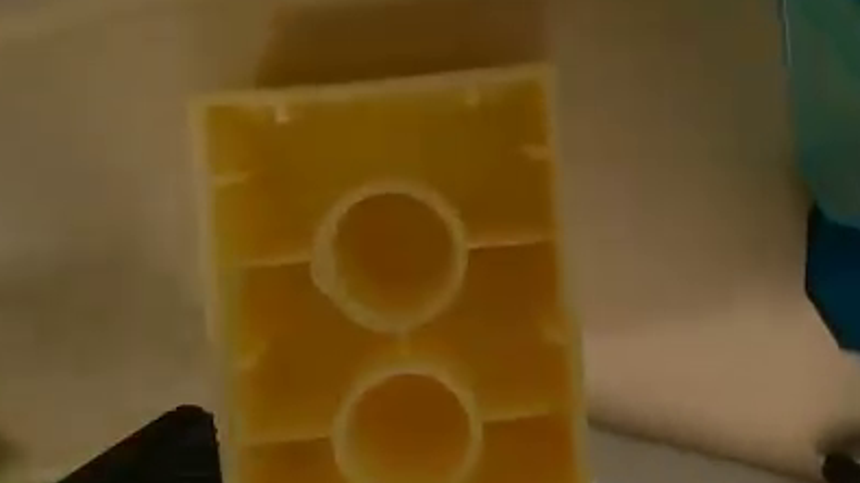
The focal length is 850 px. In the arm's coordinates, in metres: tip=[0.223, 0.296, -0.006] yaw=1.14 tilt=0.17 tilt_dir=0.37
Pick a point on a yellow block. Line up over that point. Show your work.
Yellow block: pixel (399, 351)
Going straight down, the gripper lands at: (547, 449)
Offset right in the picture ≈ -0.014 m
Offset up in the picture ≈ 0.021 m
Picture right, in the arm's axes = (cos(yaw), sin(yaw)) = (cos(1.14), sin(1.14)) = (0.418, 0.909)
Picture up, in the arm's axes = (-sin(yaw), cos(yaw)) = (-0.909, 0.418)
Move = offset right · picture right + offset up · picture up = -0.014 · (0.418, 0.909) + 0.021 · (-0.909, 0.418) = (-0.025, -0.004) m
Target = tip + move = (0.223, 0.296) + (-0.025, -0.004) = (0.198, 0.292) m
Length of the move = √((-0.025)² + (-0.004)²) = 0.025 m
Lined up before moving (within 0.02 m)? 0.025 ≥ 0.02, so no
